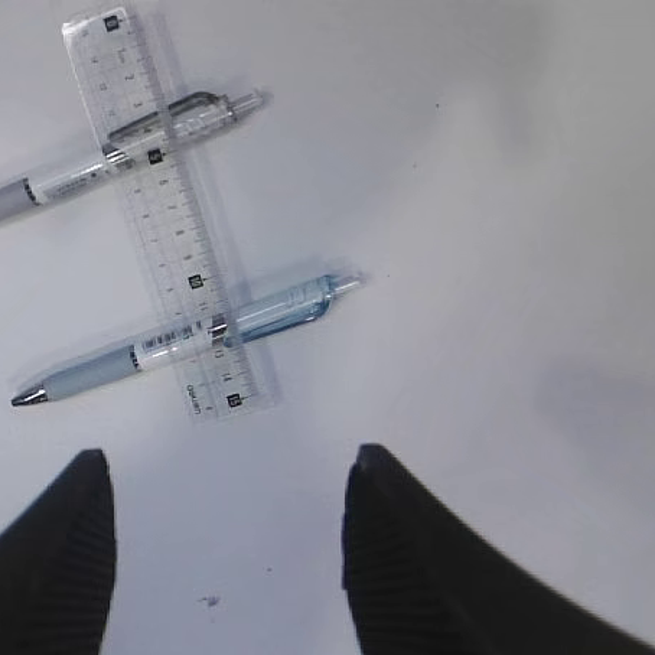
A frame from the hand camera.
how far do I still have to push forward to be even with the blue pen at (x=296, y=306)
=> Approx. 15.5 cm.
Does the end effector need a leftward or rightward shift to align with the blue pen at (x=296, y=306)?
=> Right for the blue pen at (x=296, y=306).
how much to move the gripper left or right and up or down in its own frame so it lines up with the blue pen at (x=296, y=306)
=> The gripper should go 3.1 cm right and 3.7 cm down.
